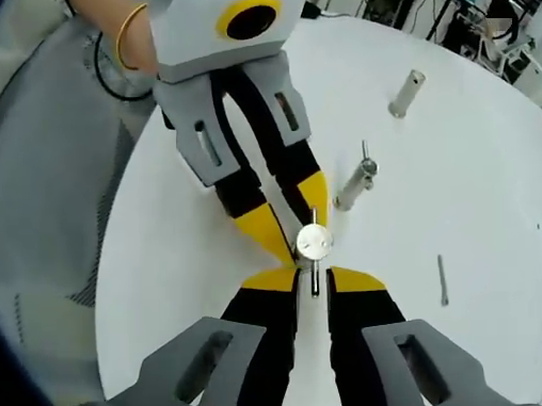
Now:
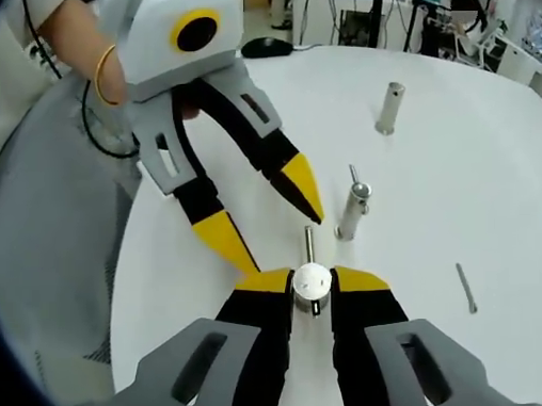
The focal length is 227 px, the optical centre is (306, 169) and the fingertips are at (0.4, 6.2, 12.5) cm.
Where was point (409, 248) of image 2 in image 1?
[399, 231]
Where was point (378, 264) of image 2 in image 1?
[368, 240]
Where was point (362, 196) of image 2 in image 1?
[369, 172]
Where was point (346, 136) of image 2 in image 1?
[360, 111]
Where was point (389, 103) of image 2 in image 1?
[408, 89]
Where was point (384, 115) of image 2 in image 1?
[400, 99]
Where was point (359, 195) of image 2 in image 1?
[367, 171]
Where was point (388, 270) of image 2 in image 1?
[376, 250]
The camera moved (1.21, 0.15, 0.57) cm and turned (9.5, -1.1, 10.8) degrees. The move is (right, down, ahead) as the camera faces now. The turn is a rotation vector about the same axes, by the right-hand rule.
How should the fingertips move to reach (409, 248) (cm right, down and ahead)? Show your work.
In image 1: (399, 231)
Lens distortion: too large to triangulate
Depth ≈ 17.3 cm
Right of the camera ≈ 8.8 cm
Down from the camera ≈ 6.8 cm
Offset = (right, down, depth) − fingertips = (8.8, 6.8, 17.3) − (0.4, 6.2, 12.5) = (8.4, 0.6, 4.8) cm
Between the fingers? no
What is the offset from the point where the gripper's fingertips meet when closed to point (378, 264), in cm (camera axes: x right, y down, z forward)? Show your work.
In image 1: (368, 240)
Lens distortion: too large to triangulate
Depth ≈ 16.4 cm
Right of the camera ≈ 5.7 cm
Down from the camera ≈ 7.6 cm
Offset = (right, down, depth) − fingertips = (5.7, 7.6, 16.4) − (0.4, 6.2, 12.5) = (5.3, 1.4, 3.9) cm
Between the fingers? no
